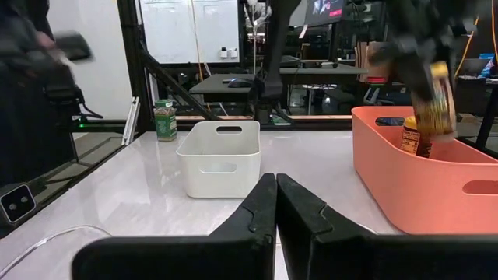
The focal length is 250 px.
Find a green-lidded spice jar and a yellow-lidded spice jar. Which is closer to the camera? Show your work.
Green-lidded spice jar: at (165, 117), depth ≈ 67.0 cm
Yellow-lidded spice jar: at (415, 143), depth ≈ 41.3 cm
Compare the depths: 41.3 < 67.0
Answer: yellow-lidded spice jar
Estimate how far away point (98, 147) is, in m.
0.668
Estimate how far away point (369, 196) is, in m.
0.438
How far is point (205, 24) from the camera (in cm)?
235.2
